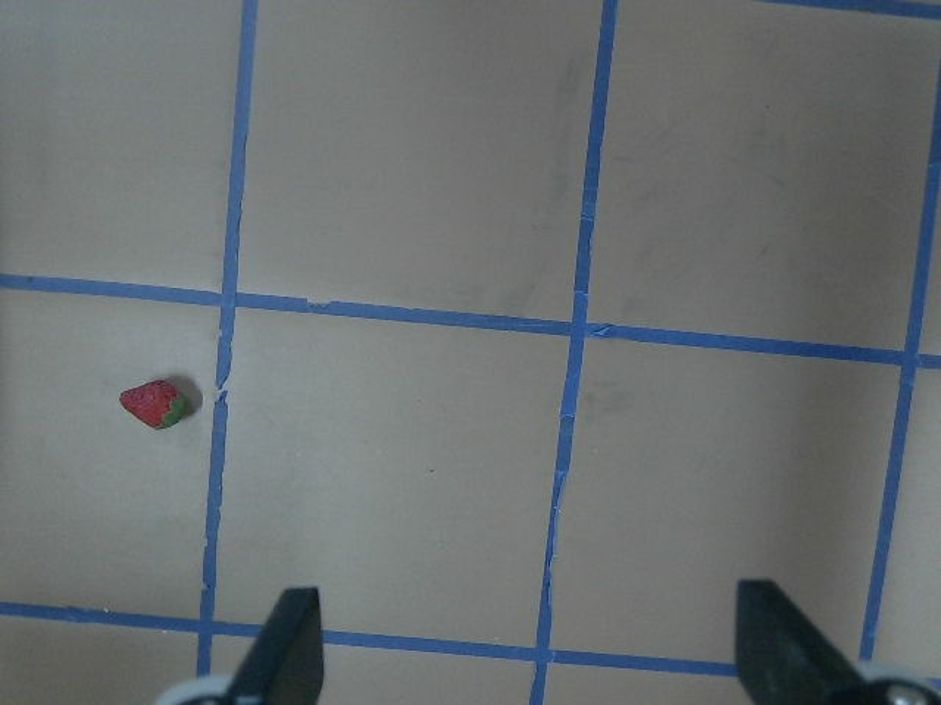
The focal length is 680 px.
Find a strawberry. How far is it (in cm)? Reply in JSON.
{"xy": [155, 403], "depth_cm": 44.9}
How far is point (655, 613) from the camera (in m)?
0.492
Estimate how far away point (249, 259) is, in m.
0.468
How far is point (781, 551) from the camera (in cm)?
48.9
